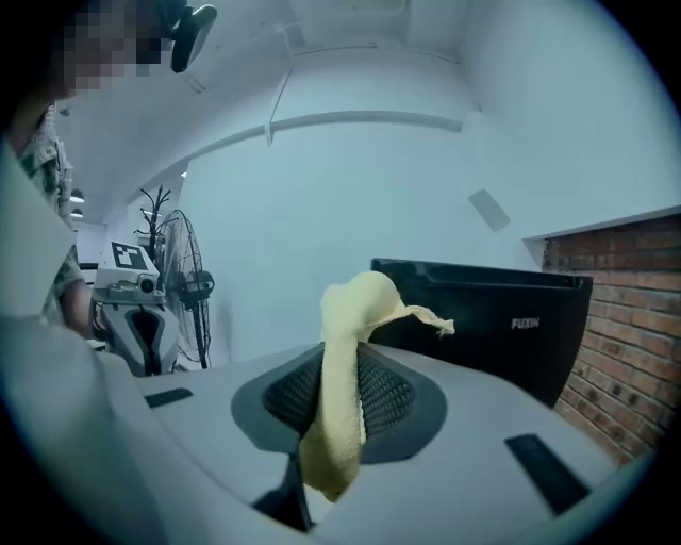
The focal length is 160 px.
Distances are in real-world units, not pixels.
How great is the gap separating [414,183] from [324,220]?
1.779 ft

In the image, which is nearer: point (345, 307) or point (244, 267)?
point (345, 307)

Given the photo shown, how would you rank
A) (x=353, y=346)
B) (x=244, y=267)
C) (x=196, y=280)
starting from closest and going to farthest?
(x=353, y=346), (x=196, y=280), (x=244, y=267)

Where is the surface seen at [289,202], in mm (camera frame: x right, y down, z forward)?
(-317, -370, 882)

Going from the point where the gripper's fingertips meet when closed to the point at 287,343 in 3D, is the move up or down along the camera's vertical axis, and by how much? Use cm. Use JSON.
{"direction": "down", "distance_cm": 40.0}

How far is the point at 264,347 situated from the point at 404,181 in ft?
4.21

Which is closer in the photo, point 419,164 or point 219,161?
point 419,164

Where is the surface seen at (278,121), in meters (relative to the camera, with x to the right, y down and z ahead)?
(-0.470, -1.029, 0.871)

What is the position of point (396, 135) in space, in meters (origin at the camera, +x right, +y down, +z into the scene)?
(0.325, -0.806, 0.809)

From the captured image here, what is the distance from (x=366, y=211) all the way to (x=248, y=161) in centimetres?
95.2

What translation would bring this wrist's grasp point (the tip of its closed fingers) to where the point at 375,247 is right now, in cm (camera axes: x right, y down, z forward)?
(16.6, -14.6, 70.1)

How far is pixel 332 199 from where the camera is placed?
0.85 meters

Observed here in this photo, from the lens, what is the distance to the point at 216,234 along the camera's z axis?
3.147 feet

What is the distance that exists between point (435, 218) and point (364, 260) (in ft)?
1.46

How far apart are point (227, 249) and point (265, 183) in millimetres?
506

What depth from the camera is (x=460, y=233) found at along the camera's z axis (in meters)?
0.74

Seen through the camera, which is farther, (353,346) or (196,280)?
(196,280)

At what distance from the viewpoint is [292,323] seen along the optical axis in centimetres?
85.5

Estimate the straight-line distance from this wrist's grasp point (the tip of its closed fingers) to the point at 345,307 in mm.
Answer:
25

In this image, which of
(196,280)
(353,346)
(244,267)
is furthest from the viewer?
(244,267)

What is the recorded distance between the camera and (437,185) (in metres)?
0.77

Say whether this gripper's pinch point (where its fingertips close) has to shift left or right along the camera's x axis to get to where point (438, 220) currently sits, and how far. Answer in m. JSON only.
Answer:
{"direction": "right", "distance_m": 0.511}

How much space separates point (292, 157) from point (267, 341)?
3.843 feet

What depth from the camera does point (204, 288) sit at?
68.9 cm

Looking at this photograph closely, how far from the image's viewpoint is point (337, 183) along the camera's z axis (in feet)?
2.78

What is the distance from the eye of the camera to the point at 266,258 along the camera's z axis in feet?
2.92

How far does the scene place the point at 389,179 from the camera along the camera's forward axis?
80.8 centimetres
